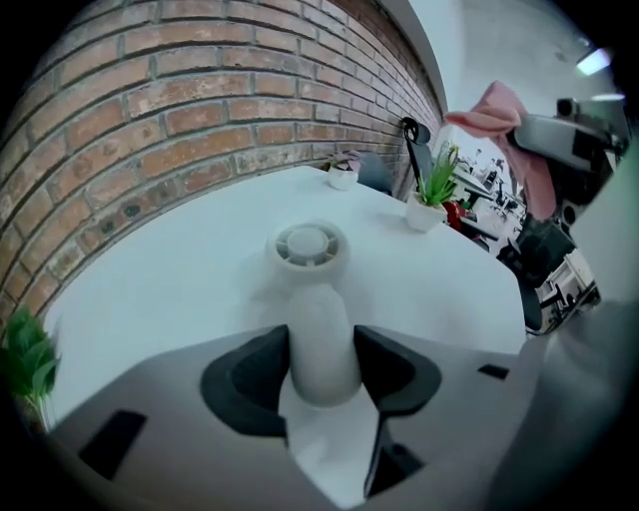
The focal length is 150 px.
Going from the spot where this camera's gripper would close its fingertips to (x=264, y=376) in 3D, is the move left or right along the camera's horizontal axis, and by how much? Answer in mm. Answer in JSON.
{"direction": "left", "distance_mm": 36}

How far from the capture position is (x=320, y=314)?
8.3cm

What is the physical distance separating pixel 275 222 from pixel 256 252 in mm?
61

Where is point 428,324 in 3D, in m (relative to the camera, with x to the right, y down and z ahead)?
(0.101, 0.067, 0.114)

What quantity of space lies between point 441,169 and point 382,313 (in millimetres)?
210

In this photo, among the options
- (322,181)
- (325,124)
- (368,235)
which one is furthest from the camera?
(325,124)

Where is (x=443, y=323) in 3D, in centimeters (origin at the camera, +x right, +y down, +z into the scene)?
(12.0, 6.9, 11.4)

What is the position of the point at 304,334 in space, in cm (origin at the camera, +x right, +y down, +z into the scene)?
(-1.0, 4.7, 8.0)

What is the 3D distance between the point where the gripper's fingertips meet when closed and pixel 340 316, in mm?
30

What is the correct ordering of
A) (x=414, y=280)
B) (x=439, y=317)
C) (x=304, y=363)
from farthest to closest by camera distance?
(x=414, y=280), (x=439, y=317), (x=304, y=363)

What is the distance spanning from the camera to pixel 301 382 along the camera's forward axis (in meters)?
0.070

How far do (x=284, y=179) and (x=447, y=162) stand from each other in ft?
1.037

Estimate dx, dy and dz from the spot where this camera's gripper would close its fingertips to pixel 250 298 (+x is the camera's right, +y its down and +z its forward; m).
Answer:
(-0.071, -0.013, 0.014)

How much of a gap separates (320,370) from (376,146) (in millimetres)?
893

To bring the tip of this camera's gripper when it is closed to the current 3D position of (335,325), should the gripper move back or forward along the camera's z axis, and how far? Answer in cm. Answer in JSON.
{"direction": "back", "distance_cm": 2.9}

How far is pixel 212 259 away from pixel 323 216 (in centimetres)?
16.1

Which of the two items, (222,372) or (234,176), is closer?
(222,372)

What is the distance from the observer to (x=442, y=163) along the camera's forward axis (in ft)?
0.514

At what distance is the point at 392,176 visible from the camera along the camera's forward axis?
3.379 ft

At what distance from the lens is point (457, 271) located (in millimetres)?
160

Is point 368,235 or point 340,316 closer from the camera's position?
point 340,316

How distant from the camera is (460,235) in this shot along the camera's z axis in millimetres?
221

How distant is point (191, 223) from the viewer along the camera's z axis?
19.4cm

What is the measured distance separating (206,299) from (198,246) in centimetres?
8.6

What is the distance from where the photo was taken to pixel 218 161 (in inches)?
9.66

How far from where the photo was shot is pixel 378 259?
0.548 feet

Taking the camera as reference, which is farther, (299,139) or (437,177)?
(299,139)
